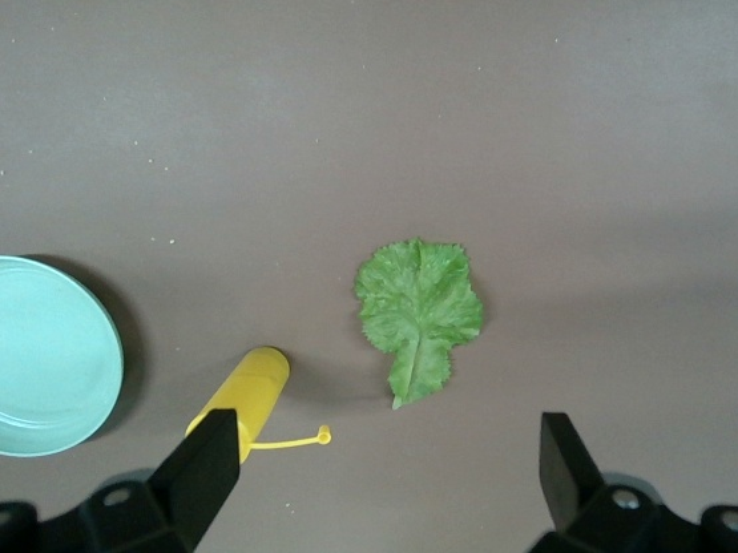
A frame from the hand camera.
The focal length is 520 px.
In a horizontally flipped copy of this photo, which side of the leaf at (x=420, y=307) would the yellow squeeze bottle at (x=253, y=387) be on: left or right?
Right.
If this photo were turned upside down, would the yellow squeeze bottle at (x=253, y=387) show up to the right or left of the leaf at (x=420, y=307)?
Right.
